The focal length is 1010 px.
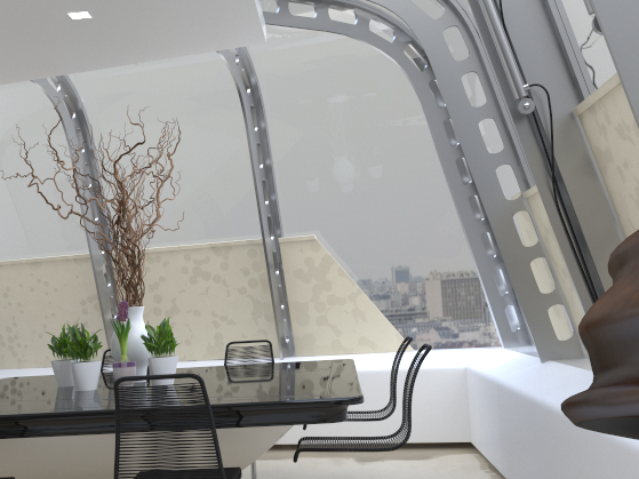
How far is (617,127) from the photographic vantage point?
4096 mm

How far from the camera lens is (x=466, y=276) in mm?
8108

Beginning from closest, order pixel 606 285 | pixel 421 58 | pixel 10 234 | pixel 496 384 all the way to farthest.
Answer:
1. pixel 606 285
2. pixel 496 384
3. pixel 421 58
4. pixel 10 234

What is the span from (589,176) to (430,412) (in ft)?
11.6

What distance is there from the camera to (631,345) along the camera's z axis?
0.88 meters

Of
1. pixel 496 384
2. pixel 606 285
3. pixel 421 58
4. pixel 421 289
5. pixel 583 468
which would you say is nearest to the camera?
pixel 583 468

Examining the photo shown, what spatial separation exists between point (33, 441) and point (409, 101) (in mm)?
4431

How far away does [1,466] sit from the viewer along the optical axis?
15.1 feet

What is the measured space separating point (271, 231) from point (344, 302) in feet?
2.74

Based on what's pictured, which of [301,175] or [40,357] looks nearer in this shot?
[301,175]

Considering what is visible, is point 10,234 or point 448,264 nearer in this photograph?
point 448,264

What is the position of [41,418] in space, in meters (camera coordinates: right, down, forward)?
(-1.14, 0.74, 4.07)

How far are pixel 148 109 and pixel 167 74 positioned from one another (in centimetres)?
39

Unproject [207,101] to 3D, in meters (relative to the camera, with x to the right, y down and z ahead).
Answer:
(-0.91, -1.12, 8.23)

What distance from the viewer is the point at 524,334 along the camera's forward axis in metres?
8.06

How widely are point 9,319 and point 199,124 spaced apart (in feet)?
8.64

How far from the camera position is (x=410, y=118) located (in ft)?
26.0

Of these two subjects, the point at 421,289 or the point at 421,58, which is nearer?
the point at 421,58

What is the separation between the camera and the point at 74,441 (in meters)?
4.45

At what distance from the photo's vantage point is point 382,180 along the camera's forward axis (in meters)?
8.09

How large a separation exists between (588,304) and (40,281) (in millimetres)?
5702

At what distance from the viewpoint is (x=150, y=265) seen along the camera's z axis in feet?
28.4

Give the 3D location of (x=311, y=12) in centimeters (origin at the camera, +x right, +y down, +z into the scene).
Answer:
(-6, -162, 739)
